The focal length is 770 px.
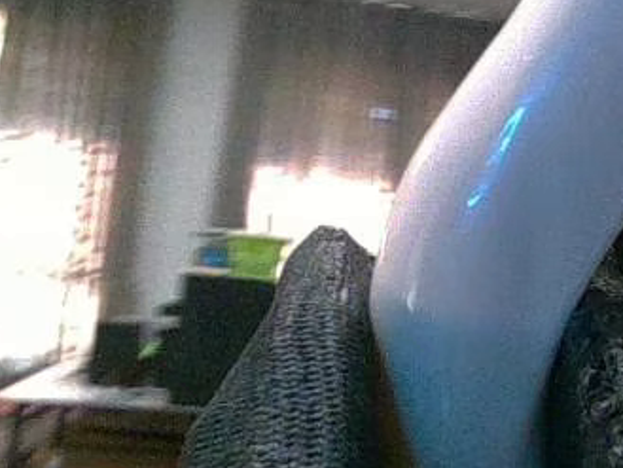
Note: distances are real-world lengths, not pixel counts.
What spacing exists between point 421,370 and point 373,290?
0.034 ft

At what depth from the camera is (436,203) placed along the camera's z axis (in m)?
0.07

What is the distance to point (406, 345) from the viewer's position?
0.243ft

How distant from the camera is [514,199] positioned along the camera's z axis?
0.231ft

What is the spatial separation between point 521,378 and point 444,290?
0.01 m

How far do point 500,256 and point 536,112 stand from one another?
14 millimetres

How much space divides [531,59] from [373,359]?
33 millimetres

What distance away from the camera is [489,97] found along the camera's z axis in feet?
0.25

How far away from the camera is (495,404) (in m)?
0.07

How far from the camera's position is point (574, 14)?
72 millimetres

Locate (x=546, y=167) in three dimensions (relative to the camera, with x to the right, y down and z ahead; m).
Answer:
(0.022, -0.006, 0.070)

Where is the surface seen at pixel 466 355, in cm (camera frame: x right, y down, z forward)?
(1.5, 1.1, 7.1)

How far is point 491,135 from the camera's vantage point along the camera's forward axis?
0.07 meters

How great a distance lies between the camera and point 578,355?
0.232ft

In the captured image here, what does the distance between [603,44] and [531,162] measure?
1.3 centimetres

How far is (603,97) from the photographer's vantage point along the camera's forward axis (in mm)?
70

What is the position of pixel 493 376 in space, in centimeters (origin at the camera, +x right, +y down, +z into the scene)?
(1.7, 1.3, 7.1)
